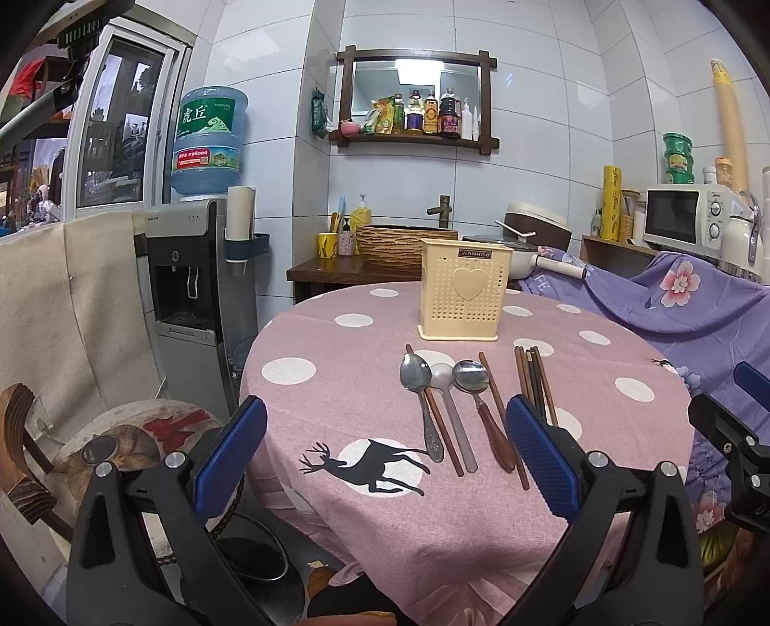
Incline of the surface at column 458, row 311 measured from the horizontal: 87 deg
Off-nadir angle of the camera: 71 deg
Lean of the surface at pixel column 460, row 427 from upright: 90 deg
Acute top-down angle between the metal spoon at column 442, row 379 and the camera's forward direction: 1 deg
